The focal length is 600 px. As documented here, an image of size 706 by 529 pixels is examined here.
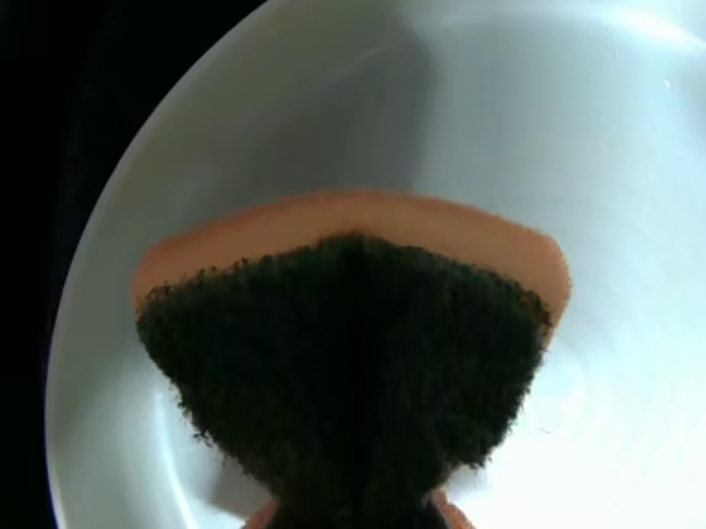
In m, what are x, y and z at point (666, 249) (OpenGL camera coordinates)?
(0.068, 0.003, -0.129)

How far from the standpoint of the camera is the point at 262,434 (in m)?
0.07

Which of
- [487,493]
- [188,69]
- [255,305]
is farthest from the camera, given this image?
[487,493]

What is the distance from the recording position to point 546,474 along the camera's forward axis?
135 millimetres

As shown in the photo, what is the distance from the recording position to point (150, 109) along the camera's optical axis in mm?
114

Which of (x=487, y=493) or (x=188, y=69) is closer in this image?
(x=188, y=69)

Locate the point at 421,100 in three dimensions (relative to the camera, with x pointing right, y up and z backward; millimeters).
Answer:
(14, 33, -121)

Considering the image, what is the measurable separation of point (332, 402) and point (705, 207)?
0.10 m

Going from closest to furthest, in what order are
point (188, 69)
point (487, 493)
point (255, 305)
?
point (255, 305)
point (188, 69)
point (487, 493)

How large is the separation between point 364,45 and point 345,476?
83mm

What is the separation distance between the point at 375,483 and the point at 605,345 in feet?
0.27

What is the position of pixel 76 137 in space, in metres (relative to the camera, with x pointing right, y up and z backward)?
(-0.052, 0.024, -0.114)

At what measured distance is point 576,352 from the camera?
131 mm

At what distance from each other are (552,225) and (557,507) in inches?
2.58

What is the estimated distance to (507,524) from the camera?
0.14 metres

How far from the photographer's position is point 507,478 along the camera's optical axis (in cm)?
13.4

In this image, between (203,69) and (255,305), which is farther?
(203,69)

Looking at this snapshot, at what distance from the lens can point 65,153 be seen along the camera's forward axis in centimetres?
11.4

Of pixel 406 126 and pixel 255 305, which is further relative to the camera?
pixel 406 126

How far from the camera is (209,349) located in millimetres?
73

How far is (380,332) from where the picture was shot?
2.85 inches

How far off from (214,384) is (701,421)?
0.12 meters
